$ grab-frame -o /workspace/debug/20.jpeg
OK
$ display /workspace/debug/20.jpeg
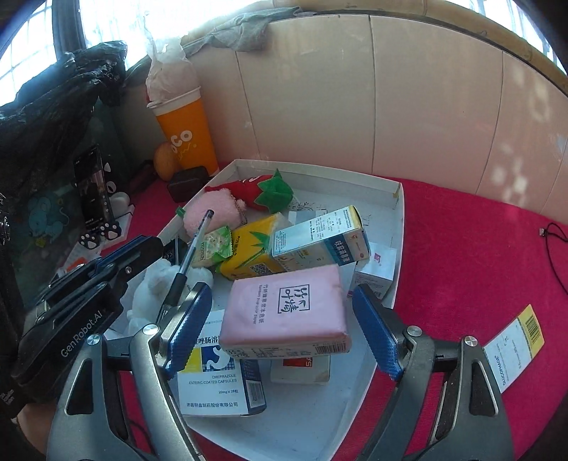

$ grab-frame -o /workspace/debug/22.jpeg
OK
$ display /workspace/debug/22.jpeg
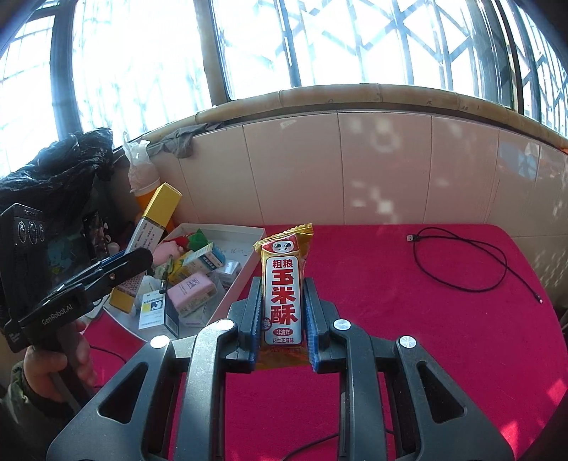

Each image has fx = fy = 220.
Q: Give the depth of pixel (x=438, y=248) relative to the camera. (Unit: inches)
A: 14.2 inches.
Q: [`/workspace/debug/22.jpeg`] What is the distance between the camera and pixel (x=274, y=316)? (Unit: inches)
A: 3.8 inches.
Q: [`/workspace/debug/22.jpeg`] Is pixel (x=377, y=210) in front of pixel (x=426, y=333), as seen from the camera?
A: No.
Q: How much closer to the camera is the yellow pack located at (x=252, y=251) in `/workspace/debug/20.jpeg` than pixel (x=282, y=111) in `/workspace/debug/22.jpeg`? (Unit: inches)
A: 9.3 inches.
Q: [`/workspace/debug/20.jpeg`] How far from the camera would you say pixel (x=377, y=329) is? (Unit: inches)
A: 3.1 inches.
